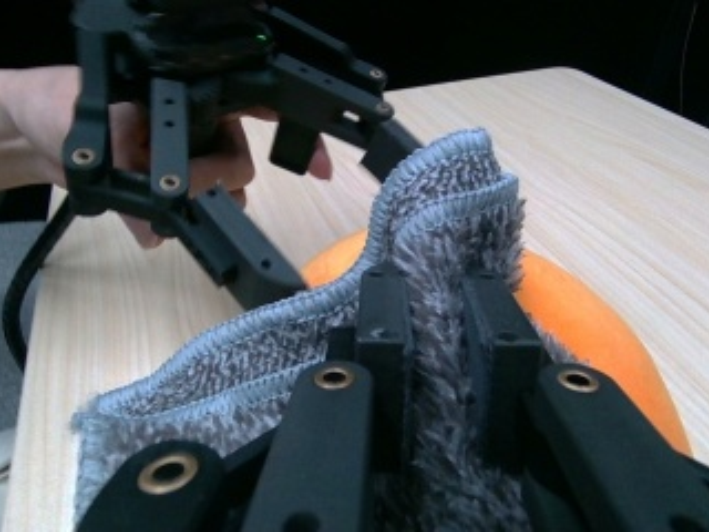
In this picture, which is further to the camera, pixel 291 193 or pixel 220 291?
pixel 291 193

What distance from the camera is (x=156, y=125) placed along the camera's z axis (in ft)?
0.499

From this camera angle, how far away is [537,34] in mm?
1081

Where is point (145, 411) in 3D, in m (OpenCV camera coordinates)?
(-0.040, 0.028, 0.094)

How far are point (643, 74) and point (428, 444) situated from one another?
166.3 centimetres

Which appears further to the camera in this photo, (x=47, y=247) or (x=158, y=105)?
(x=47, y=247)

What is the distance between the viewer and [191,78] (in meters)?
0.173

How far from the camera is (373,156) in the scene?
198mm

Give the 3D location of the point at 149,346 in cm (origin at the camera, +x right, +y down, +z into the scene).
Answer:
(-11.1, 4.4, 26.6)

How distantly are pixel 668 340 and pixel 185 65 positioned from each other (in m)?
0.274

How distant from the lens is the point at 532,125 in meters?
0.476

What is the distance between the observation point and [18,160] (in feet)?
0.859

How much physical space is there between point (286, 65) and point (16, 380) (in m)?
1.171

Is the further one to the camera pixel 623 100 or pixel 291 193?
pixel 623 100

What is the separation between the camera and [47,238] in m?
0.310

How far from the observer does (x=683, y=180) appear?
0.390m

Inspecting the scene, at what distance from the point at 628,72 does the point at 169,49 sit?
5.173 ft
